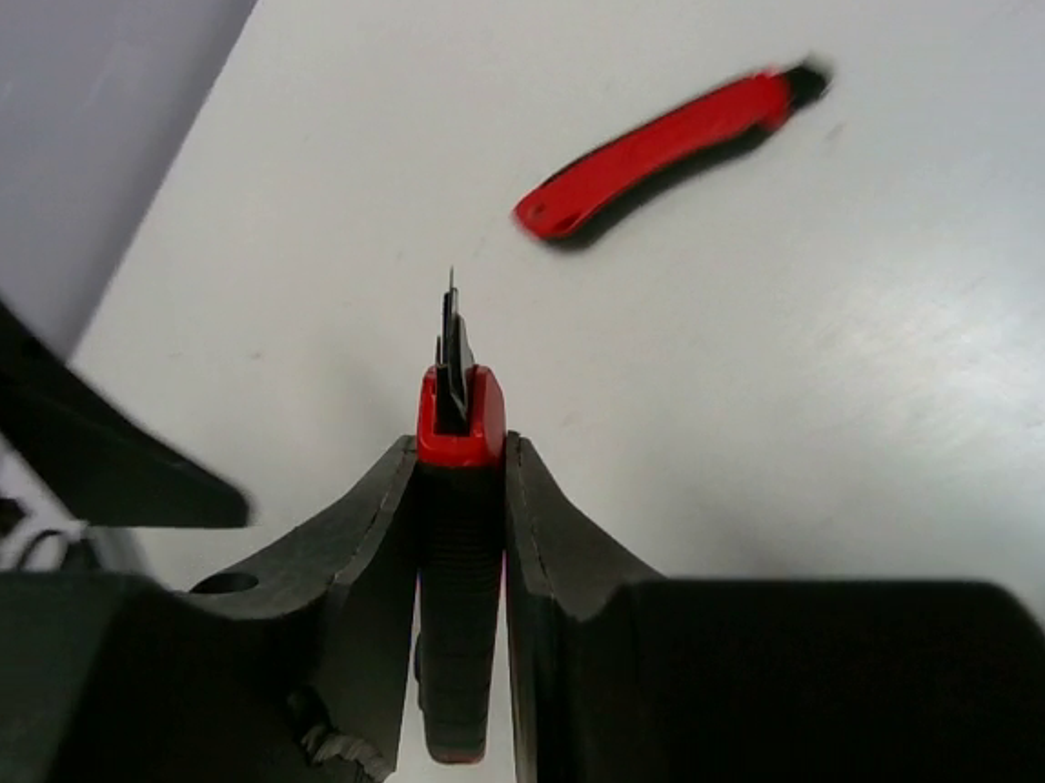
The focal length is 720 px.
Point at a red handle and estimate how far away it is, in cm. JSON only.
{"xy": [760, 101], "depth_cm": 31.5}
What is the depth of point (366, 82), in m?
0.509
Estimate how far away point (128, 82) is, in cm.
62.5
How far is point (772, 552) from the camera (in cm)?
29.9
